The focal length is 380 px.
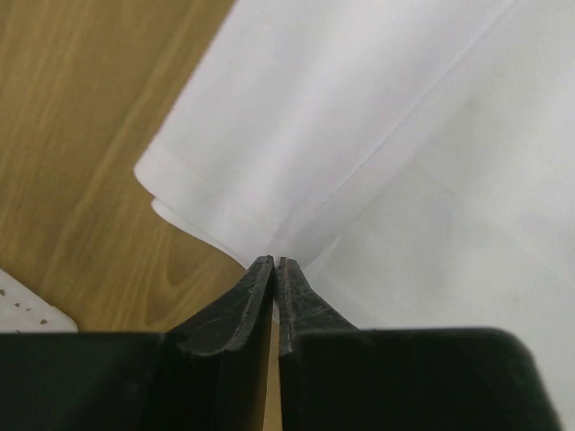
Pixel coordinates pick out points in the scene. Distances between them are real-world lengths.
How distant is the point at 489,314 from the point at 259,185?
0.373 feet

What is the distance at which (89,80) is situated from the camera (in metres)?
0.171

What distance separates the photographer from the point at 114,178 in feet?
0.589

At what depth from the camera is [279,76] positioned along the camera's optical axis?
0.509 ft

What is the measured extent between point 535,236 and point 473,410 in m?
0.149

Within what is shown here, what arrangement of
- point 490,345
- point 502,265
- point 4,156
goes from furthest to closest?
point 4,156, point 502,265, point 490,345

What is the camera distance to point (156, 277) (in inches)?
7.37

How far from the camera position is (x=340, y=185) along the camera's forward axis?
0.161 metres

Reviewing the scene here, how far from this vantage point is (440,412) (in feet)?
0.097

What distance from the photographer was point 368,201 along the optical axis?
16.1 cm

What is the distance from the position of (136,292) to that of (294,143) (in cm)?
10.9

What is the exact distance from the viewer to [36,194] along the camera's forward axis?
18.9 centimetres

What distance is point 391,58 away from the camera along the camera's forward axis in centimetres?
14.6

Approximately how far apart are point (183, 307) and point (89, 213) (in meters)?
0.065

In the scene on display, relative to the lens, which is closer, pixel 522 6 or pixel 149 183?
pixel 522 6

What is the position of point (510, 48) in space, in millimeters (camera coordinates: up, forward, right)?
(61, 139, 82)

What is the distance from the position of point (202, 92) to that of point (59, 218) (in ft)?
0.322

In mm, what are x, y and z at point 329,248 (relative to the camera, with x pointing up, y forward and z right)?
(-15, 168, 18)

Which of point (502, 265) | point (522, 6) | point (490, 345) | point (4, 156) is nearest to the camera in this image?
point (490, 345)

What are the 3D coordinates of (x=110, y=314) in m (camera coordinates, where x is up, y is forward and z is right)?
(-0.051, 0.197, -0.092)

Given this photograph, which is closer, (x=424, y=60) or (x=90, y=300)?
(x=424, y=60)

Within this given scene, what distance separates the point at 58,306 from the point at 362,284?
159mm
